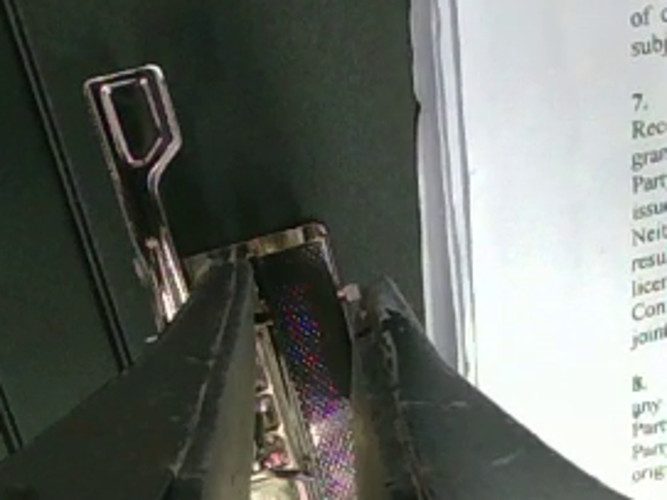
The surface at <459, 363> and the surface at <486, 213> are 1 inch apart.
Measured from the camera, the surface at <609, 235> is 7 inches away.
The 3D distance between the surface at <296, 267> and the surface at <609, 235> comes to 2 inches.
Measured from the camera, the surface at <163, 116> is 6 inches away.
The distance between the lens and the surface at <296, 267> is 6 inches.
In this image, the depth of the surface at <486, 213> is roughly 7 inches.
